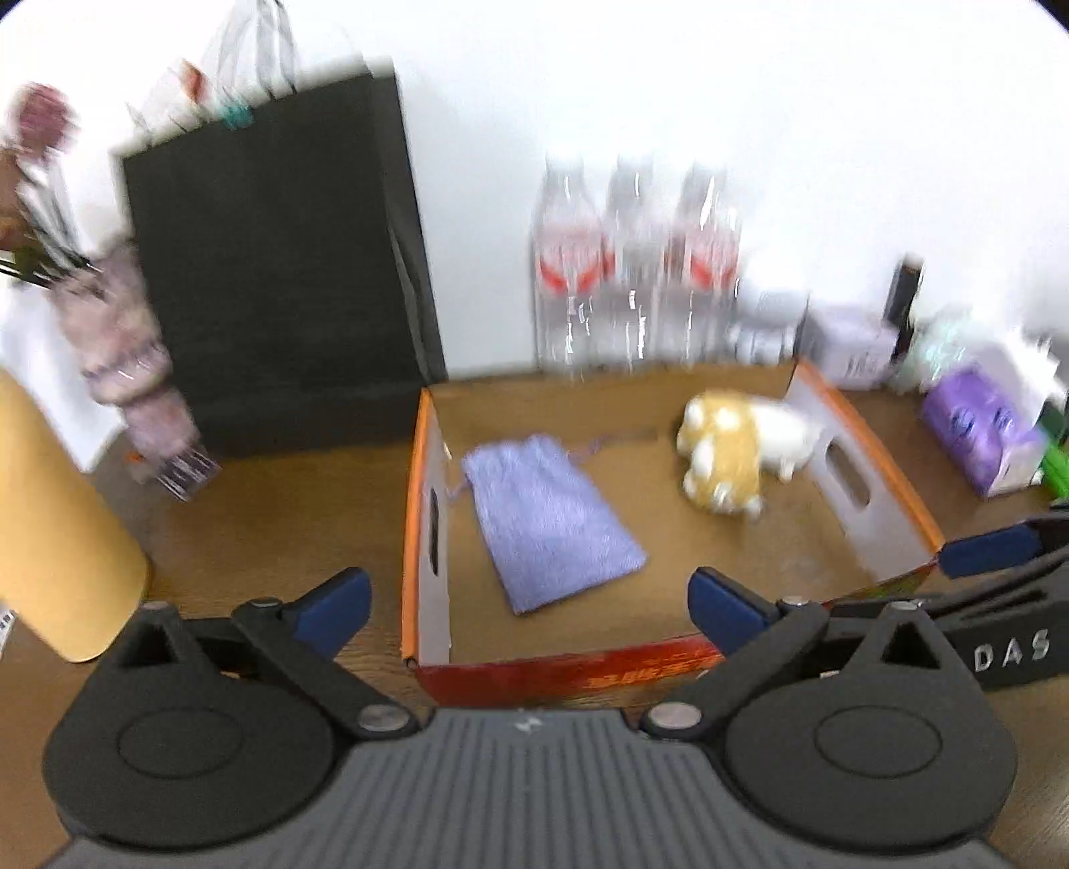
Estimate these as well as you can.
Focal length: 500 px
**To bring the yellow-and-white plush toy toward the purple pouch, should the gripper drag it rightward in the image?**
no

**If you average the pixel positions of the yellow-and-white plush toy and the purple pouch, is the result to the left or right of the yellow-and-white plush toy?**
left

